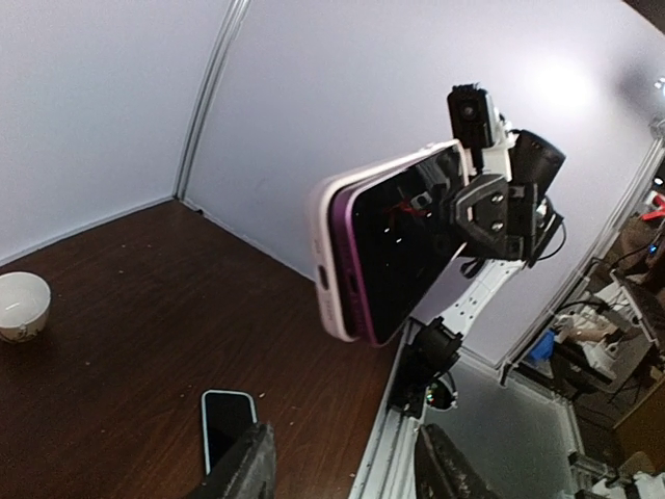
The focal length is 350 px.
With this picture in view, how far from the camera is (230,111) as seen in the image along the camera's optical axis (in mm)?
820

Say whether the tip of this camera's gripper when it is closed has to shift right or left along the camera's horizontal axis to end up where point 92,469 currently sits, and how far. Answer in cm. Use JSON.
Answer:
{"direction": "left", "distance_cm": 29.6}

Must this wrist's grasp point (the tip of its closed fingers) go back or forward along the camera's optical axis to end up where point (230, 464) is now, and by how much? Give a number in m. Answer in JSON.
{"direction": "back", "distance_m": 0.024}

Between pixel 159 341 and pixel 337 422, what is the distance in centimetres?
31.4

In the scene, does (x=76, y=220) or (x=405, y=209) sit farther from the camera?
(x=76, y=220)

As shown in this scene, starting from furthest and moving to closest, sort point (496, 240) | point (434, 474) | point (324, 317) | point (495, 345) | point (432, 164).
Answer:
point (495, 345)
point (496, 240)
point (432, 164)
point (324, 317)
point (434, 474)

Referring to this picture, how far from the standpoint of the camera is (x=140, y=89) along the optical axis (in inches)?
24.02

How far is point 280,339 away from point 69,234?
0.506m

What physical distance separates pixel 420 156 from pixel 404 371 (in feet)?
1.855

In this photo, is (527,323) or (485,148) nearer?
(485,148)

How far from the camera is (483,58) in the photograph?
60.6cm

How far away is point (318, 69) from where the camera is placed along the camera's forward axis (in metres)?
0.718

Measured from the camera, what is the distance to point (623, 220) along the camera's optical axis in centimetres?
59.6

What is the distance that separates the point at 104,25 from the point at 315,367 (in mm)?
745

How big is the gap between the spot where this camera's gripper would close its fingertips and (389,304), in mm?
73

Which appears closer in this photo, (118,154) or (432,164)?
(432,164)

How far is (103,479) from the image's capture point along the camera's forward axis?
0.288 meters

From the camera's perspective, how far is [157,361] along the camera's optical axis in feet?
1.538

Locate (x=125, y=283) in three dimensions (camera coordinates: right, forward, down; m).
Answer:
(-0.401, 0.562, 0.043)

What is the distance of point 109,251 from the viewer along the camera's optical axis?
0.608m

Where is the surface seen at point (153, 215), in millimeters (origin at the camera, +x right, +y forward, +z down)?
(-469, 781, -110)

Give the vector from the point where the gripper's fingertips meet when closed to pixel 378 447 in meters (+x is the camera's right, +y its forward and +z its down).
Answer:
(0.058, 0.414, 0.248)

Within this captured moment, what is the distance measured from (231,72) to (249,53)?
2.80 inches

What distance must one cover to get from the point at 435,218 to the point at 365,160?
60.6 centimetres

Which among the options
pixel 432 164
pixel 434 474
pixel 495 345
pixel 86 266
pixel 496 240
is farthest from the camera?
pixel 495 345

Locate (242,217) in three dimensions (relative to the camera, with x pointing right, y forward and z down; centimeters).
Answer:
(-26.9, 91.7, -11.4)

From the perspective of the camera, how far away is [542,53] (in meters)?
0.559
